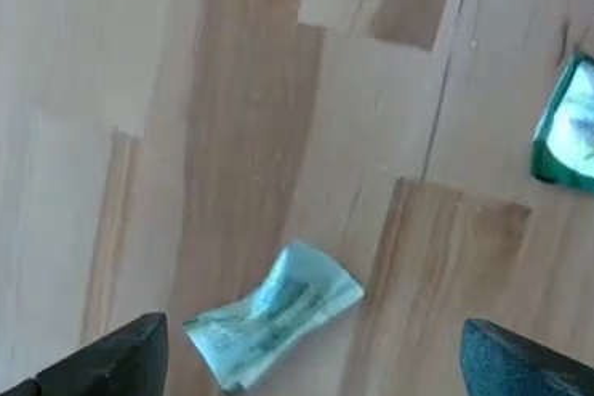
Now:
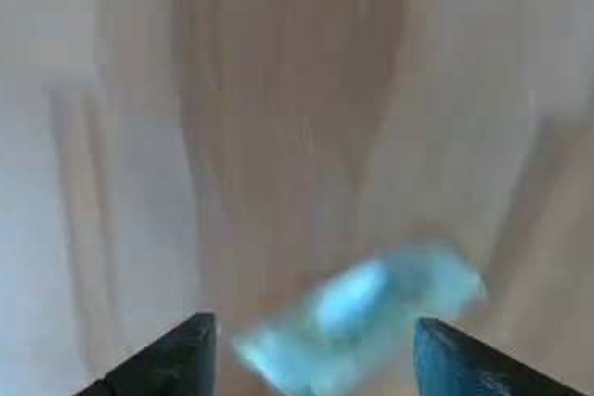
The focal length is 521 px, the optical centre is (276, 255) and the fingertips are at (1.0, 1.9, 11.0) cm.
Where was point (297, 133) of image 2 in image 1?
[250, 179]
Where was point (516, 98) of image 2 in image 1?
[377, 166]
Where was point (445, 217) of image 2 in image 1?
[340, 244]
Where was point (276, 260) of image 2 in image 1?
[227, 267]
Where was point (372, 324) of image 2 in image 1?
[290, 321]
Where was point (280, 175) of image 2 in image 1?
[238, 204]
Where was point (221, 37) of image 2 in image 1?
[215, 112]
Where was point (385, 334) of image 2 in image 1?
[299, 331]
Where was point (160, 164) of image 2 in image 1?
[166, 188]
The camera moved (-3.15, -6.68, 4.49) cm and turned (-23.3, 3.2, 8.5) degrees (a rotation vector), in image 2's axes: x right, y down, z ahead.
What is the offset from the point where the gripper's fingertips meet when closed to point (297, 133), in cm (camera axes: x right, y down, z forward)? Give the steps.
In image 1: (250, 179)
Lens distortion: small
Without the rotation = (250, 179) rotated by (23.3, -3.2, -8.5) degrees = (183, -57)
Disparity in y = -57 - 133 = -190 px
Pixels from centre = -57 - 255 = -312 px
Depth = (focal length × move down - pixels from centre × move ahead) / disparity = (521 × (-6.68) - (-312) × 4.49) / (-190) = (-3480.28 - (-1400.88)) / (-190) = -2079.4 / (-190) = 10.9 cm
Right of the camera = (x - centre x) × depth / focal length = (297 - 276) × 10.9 / 521 = 0.4 cm
Down from the camera = (y - centre y) × depth / focal length = (133 - 255) × 10.9 / 521 = -2.6 cm
From the fingertips = (right, down, depth) - fingertips = (0.4, -2.6, 10.9) - (1.0, 1.9, 11.0) = (-0.6, -4.5, -0.1) cm
Between the fingers? no
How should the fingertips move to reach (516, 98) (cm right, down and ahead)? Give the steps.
In image 1: (377, 166)
Lens distortion: small
Without the rotation = (377, 166) rotated by (23.3, -3.2, -8.5) degrees = (328, -96)
Disparity in y = -96 - 98 = -194 px
Pixels from centre = -96 - 255 = -351 px
Depth = (focal length × move down - pixels from centre × move ahead) / disparity = (521 × (-6.68) - (-351) × 4.49) / (-194) = (-3480.28 - (-1575.99)) / (-194) = -1904.29 / (-194) = 9.8 cm
Right of the camera = (x - centre x) × depth / focal length = (516 - 276) × 9.8 / 521 = 4.5 cm
Down from the camera = (y - centre y) × depth / focal length = (98 - 255) × 9.8 / 521 = -3.0 cm
From the fingertips = (right, down, depth) - fingertips = (4.5, -3.0, 9.8) - (1.0, 1.9, 11.0) = (3.5, -4.9, -1.2) cm
Between the fingers? no
